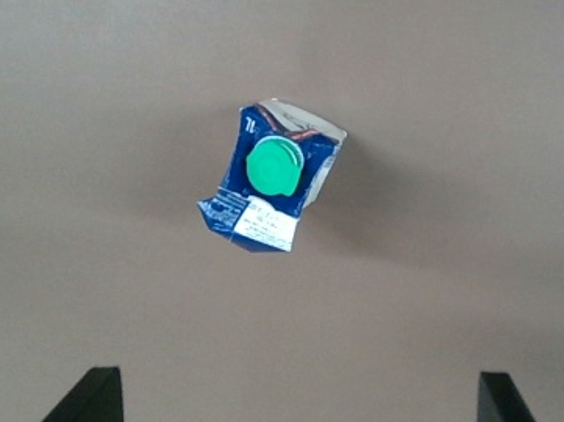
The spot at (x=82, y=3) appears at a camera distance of 21.6 inches.
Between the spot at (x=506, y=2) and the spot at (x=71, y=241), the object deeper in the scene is the spot at (x=71, y=241).
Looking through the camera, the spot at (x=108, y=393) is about 5.9 inches away.
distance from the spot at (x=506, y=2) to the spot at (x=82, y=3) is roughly 14.8 inches
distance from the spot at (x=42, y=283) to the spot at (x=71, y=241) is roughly 2.0 inches
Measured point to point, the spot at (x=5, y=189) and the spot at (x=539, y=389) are 21.1 inches apart.
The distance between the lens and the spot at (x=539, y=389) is 22.0 inches.
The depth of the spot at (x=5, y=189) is 23.3 inches.
